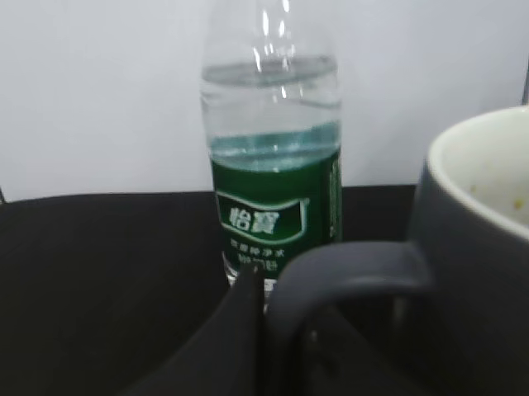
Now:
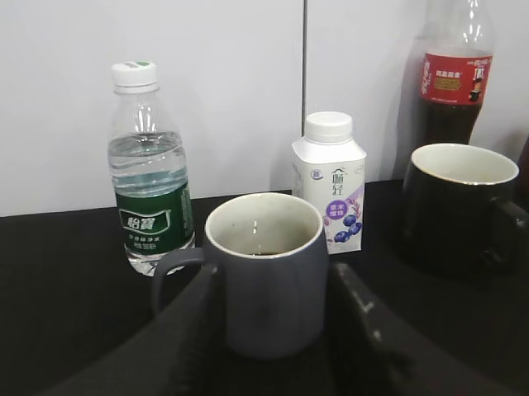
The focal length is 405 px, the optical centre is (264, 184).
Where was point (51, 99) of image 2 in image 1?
[137, 28]
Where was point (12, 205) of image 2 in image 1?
[89, 182]
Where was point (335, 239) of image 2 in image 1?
out of view
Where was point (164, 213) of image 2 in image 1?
[296, 205]
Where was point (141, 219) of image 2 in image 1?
[254, 214]
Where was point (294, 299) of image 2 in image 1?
out of view
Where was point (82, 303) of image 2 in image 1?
[145, 355]
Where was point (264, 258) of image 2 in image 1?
out of view
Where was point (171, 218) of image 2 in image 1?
[309, 215]
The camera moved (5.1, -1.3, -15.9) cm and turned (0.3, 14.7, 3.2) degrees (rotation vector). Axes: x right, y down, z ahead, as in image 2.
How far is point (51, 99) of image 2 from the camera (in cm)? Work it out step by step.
In image 1: (137, 28)
Lens distortion: small
Without the rotation = (137, 28) rotated by (-0.3, -14.7, -3.2) degrees = (0, 22)
Shift in y = 22 - 99 = -77 px
Pixels from centre = 22 - 184 = -162 px
Depth = (focal length · move down - pixels from centre · move ahead) / shift = (405 · (-1.3) - (-162) · (-15.9)) / (-77) = (-526.5 - 2575.8) / (-77) = -3102.3 / (-77) = 40.3 cm
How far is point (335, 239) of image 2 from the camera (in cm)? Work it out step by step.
In image 1: out of view, so can't triangulate
Depth ≈ 35.5 cm
